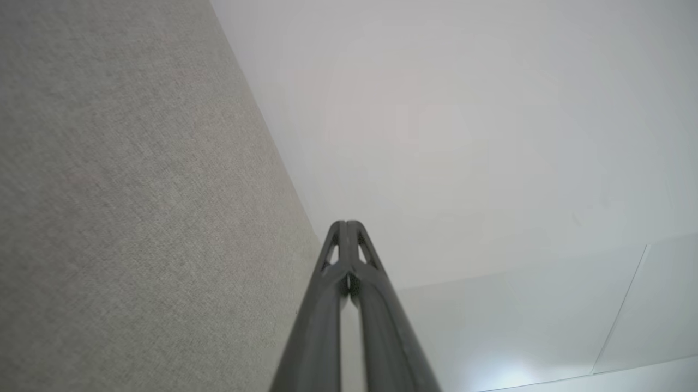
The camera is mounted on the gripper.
farther of the point at (197, 264) and the point at (96, 233) - The point at (197, 264)
more distant of the point at (109, 245) / the point at (245, 255) - The point at (245, 255)
point-to-point distance the point at (96, 233)–the point at (245, 255) - 13.7 cm
direct distance the point at (109, 245)–the point at (197, 264) - 6.7 cm
